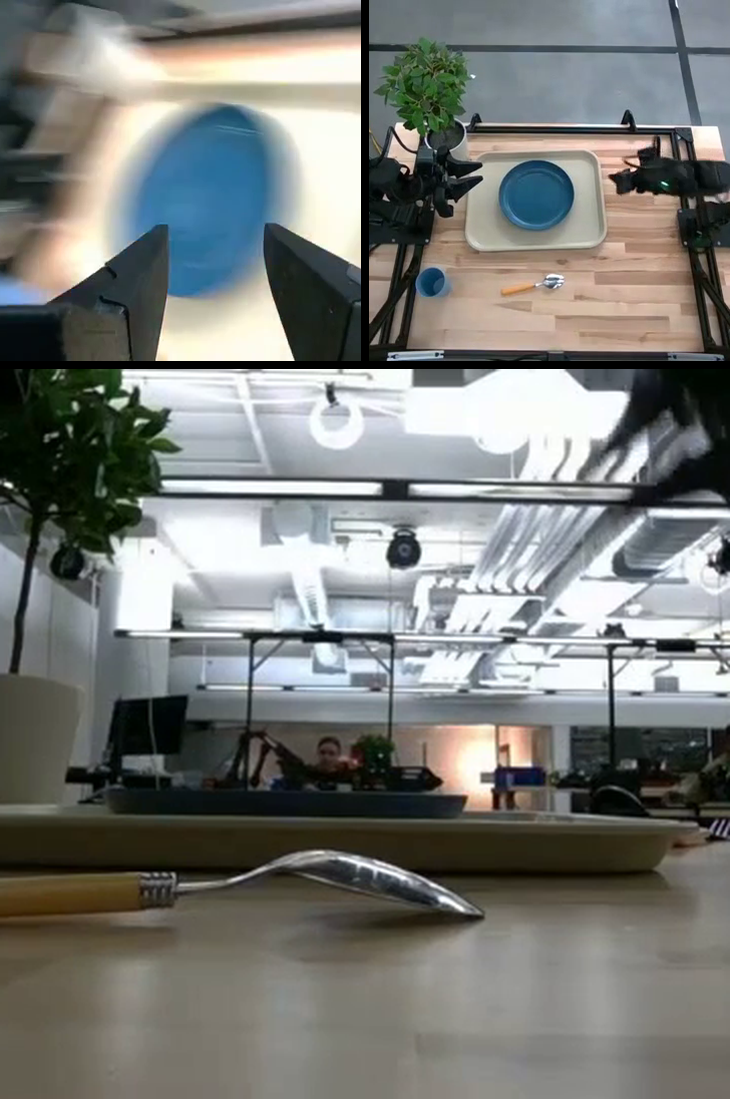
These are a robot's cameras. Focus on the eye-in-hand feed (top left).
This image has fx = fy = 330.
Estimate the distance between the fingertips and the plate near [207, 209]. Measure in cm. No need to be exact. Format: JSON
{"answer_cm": 27}
